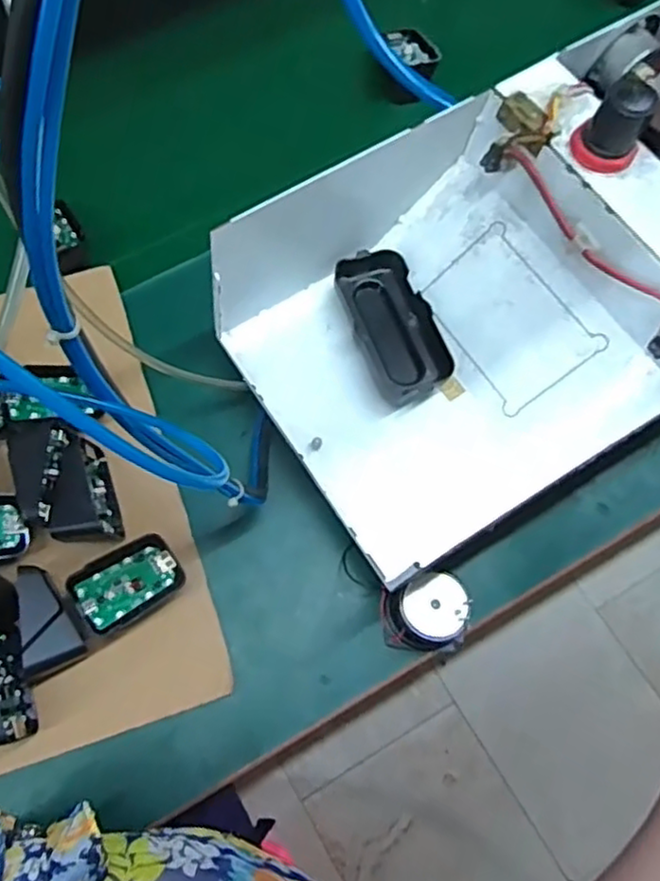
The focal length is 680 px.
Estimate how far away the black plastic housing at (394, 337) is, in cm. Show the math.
Endpoints: (364, 251), (425, 397)
Physical size: about 11.3 cm
Size in the image = sqrt((425 - 364)^2 + (397 - 251)^2) = 158 px
Distance from the camera = focal length * physical size / size in the image = 680 * 11.3 / 158 = 48.6 cm
